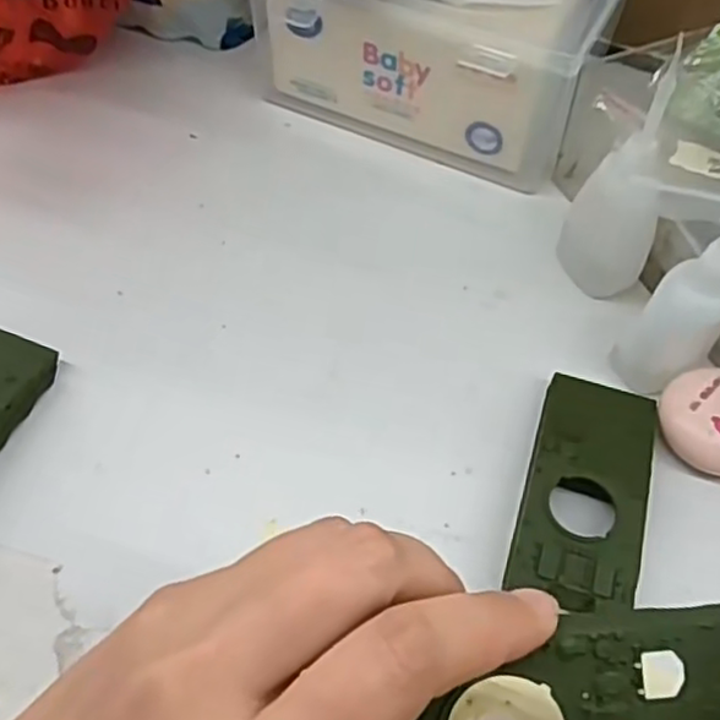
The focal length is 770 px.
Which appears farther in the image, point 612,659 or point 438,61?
point 438,61

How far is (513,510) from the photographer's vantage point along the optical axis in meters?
0.312

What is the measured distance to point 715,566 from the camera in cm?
30.7

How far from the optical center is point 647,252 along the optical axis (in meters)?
0.364

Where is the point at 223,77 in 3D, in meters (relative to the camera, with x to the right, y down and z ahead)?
(-0.084, -0.173, 0.478)

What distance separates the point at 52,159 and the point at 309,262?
158 millimetres

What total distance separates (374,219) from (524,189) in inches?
3.36

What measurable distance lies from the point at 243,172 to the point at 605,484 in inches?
9.99

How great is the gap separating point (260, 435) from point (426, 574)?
7.19 inches

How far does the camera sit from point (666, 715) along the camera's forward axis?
0.549ft

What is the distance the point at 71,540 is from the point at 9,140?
0.246m

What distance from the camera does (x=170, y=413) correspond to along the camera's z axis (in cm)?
33.9

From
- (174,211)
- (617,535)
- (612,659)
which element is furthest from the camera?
(174,211)

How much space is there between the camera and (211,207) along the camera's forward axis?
1.356ft

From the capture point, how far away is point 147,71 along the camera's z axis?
477mm

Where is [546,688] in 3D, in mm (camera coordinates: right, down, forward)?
(41, 72, 168)

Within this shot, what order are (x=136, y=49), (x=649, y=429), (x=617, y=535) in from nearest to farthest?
(x=617, y=535) → (x=649, y=429) → (x=136, y=49)

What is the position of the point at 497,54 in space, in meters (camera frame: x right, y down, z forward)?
(0.063, -0.141, 0.360)

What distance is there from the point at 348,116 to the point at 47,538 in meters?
0.276

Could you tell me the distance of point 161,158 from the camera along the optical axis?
0.432 metres

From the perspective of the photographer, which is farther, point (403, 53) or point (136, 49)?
point (136, 49)

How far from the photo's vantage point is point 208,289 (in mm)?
384

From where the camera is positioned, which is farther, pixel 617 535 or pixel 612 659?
pixel 617 535
